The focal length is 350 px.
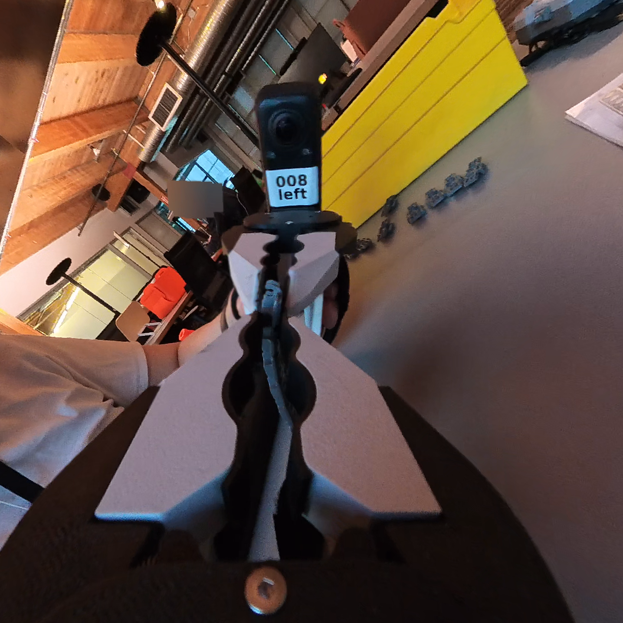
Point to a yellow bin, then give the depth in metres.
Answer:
(428, 111), 0.416 metres

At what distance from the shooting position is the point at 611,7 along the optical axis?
358mm

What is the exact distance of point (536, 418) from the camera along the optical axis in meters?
0.153

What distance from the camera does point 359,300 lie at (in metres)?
0.352

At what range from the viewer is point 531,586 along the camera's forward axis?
5.4 cm

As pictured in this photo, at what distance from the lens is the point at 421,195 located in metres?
0.419

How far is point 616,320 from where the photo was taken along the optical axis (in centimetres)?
16.0

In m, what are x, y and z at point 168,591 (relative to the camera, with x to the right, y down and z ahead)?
(-0.021, 0.040, 0.044)

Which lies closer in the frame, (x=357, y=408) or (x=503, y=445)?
(x=357, y=408)

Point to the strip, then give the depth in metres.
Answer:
(271,362), 0.142 metres

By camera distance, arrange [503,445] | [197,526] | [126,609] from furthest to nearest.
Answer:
[503,445] → [197,526] → [126,609]

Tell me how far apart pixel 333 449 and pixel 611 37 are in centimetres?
42.7

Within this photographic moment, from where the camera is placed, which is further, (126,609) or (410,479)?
(410,479)

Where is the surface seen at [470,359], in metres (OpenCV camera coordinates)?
(0.084, 0.029, 0.199)

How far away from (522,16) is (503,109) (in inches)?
3.94

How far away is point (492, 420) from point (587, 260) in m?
0.095

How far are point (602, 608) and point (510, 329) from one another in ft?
0.398

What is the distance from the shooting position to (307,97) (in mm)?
240

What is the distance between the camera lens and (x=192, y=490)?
0.062 m
